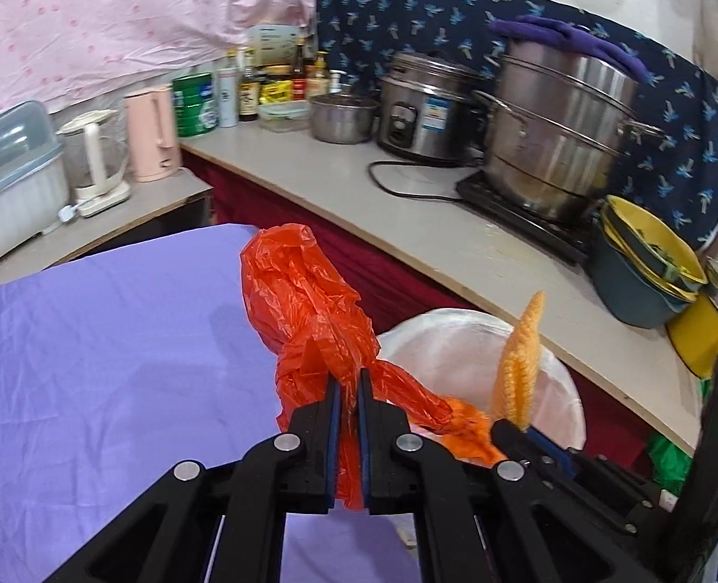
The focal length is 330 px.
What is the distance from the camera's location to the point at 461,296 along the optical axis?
43.5cm

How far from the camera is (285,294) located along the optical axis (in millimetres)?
169

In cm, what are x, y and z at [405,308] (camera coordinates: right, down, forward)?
(8.5, 3.1, 58.9)

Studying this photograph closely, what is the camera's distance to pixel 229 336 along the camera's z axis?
356 mm

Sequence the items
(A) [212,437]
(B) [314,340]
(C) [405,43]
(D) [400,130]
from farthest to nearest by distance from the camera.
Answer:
(C) [405,43], (D) [400,130], (A) [212,437], (B) [314,340]

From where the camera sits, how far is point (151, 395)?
0.279m

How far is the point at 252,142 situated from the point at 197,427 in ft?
2.363

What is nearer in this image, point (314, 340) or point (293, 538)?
point (314, 340)

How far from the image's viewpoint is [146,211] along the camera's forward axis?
58.2 cm

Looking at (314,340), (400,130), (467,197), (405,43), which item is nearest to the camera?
(314,340)

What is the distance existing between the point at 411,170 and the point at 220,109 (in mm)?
610

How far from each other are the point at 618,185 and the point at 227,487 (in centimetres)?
92.5

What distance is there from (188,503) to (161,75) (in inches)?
42.55

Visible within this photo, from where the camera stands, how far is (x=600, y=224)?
0.433 m

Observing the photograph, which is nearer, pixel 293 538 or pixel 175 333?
pixel 293 538

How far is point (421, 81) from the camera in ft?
2.016

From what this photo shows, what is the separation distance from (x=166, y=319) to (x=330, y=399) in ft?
1.111

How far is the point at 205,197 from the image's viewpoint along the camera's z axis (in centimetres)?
67.6

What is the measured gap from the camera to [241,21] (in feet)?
2.522

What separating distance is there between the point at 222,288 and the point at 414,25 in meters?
0.934

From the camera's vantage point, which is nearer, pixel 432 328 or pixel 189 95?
pixel 432 328

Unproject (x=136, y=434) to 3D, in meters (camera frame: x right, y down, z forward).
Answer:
(-0.218, 0.141, 0.244)

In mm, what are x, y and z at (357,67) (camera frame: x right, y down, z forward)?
(1, -810, 980)
